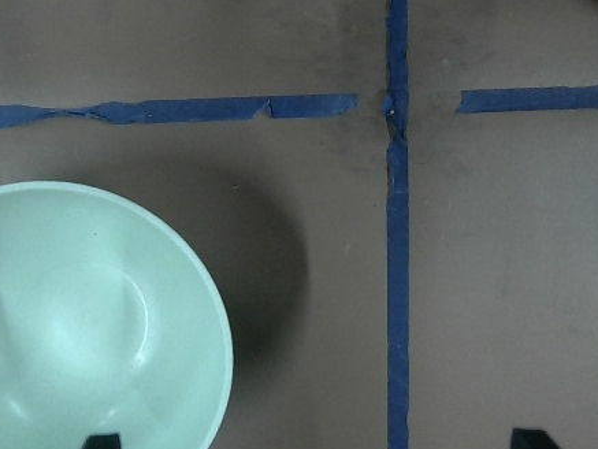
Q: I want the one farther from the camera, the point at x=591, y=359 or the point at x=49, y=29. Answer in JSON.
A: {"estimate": "point at x=591, y=359"}
